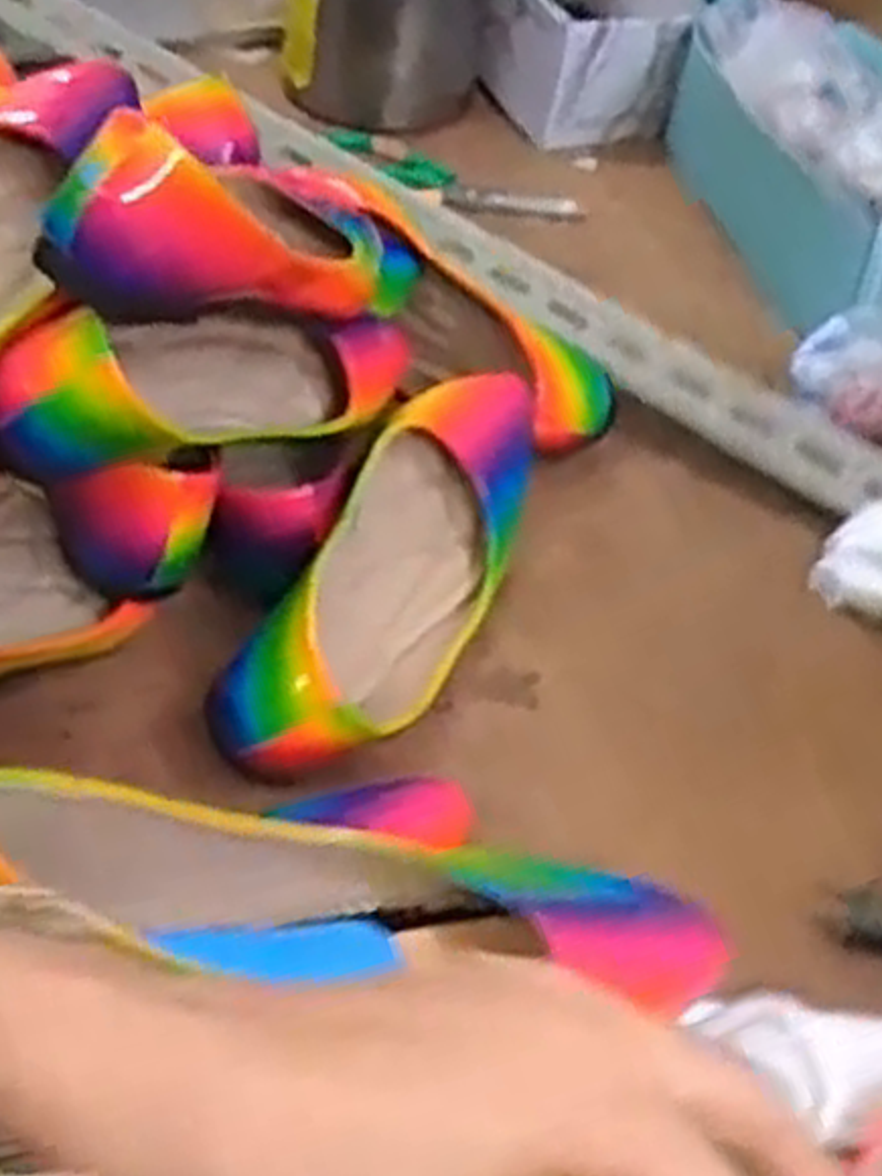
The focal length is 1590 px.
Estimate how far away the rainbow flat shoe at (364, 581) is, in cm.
69.3
